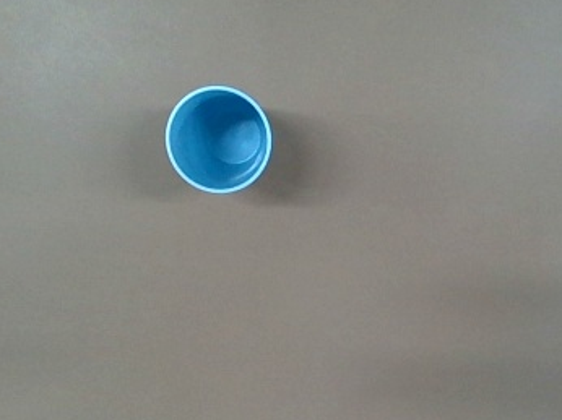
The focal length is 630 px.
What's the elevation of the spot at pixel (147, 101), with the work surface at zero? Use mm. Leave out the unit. 0
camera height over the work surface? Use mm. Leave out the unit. 583
